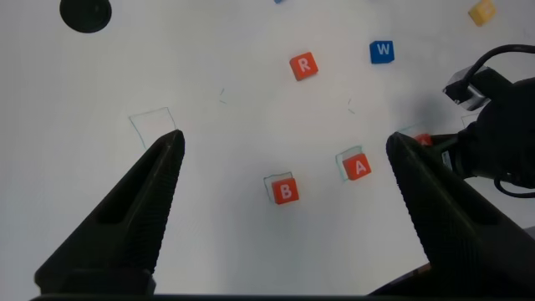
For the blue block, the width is 3.6cm.
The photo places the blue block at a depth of 39.5cm.
